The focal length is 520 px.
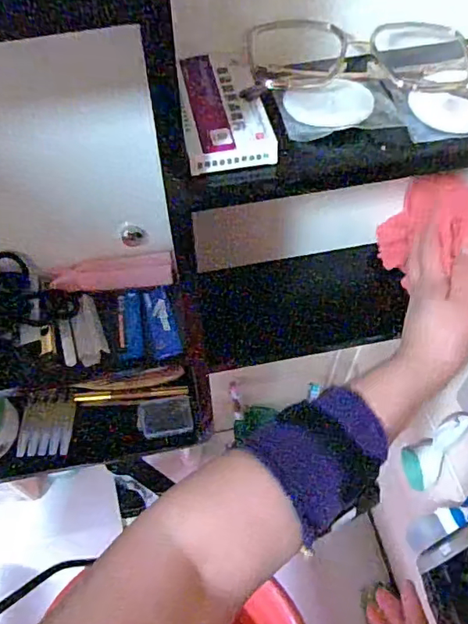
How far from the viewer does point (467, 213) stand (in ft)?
1.40

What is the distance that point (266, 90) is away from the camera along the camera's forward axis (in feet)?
1.12

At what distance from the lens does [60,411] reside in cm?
59.4

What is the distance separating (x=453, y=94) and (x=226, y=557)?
314 millimetres

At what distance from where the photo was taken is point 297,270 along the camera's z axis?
52.3 centimetres

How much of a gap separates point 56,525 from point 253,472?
0.67 metres

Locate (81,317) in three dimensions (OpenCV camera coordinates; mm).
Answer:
(-137, 6, 463)

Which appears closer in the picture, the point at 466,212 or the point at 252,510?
the point at 252,510

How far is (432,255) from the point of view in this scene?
0.44 m

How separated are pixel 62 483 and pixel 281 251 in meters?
0.59

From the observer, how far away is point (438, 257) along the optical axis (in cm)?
43.4

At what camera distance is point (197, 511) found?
0.966 ft

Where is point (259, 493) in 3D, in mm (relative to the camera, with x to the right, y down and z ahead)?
(16, 115, 315)

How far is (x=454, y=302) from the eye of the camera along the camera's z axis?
402mm

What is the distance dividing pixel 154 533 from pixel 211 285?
254 millimetres

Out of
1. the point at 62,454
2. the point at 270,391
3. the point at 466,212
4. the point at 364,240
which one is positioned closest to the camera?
the point at 466,212

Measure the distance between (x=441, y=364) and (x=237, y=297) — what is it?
19.8 cm

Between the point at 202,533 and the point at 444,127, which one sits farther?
the point at 444,127

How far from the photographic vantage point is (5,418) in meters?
0.58

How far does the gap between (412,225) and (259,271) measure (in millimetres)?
144

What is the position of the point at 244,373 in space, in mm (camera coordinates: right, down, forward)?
(14, 90, 736)

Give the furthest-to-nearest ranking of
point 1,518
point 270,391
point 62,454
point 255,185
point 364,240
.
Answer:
point 1,518
point 270,391
point 62,454
point 364,240
point 255,185

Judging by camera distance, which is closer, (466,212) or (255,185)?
(255,185)
